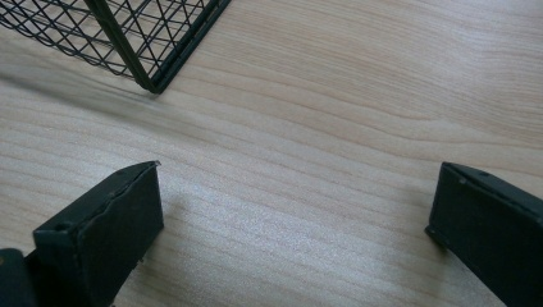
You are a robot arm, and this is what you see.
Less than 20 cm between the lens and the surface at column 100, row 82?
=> yes
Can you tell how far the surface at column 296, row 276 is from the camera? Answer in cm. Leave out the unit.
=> 9.0
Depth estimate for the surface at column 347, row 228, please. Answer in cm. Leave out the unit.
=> 9.7
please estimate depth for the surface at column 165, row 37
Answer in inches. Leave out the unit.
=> 5.4
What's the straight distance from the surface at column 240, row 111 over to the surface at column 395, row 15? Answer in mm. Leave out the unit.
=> 100
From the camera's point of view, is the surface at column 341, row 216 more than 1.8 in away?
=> yes
